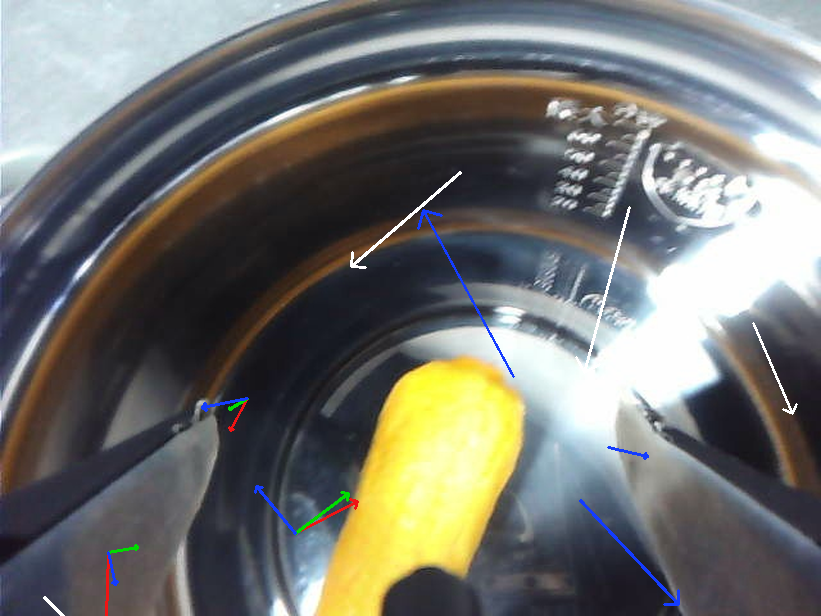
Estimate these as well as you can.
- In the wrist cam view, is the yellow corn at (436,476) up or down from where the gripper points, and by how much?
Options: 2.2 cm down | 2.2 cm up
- 2.2 cm down
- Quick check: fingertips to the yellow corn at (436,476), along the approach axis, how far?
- 0.8 cm
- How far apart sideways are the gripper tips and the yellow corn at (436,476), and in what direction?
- 0.4 cm right
